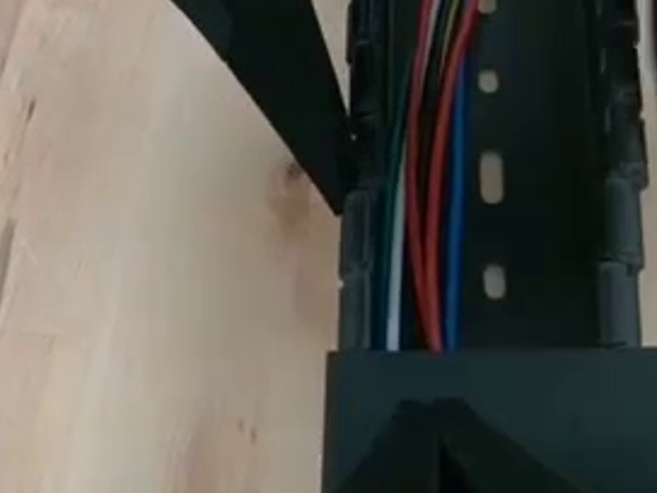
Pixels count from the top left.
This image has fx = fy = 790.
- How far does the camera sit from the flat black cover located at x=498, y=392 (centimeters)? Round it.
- 10 cm
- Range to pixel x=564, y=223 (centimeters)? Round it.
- 11 cm
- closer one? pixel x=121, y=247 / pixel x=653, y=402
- pixel x=653, y=402
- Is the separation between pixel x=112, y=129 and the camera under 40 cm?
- yep
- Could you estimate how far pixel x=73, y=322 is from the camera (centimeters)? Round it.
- 16 cm
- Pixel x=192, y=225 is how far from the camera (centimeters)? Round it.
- 16 cm
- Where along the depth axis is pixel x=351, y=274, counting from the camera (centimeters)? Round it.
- 12 cm
